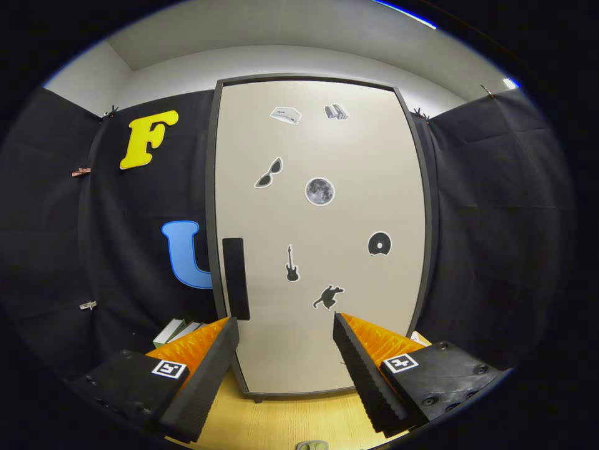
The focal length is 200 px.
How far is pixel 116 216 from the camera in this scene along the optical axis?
1.942ft

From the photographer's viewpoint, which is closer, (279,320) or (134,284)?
(279,320)

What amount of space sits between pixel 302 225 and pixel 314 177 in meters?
0.08

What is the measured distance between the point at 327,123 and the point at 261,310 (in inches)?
13.17

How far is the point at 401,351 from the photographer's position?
3.04 inches

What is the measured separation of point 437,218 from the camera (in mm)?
788

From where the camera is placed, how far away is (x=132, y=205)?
0.62 metres

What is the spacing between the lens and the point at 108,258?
1.836ft

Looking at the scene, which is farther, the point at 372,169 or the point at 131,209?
the point at 131,209

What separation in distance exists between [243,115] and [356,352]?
0.35 meters

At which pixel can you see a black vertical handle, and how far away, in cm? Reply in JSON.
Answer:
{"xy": [236, 278], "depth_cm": 26.3}

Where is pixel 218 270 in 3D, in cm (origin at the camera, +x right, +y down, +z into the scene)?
(-11.1, 7.3, 26.1)

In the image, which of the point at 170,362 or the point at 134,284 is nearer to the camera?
the point at 170,362

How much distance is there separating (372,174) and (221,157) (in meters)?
0.22

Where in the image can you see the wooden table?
[291, 425]

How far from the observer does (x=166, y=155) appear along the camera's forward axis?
2.143 ft

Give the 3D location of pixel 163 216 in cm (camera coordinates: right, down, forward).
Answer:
(-50.5, -4.2, 64.6)

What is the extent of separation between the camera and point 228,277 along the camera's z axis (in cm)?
26.2

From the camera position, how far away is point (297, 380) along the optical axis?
10.54 inches

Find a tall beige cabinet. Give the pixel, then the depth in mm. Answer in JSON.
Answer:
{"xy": [316, 237], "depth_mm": 273}
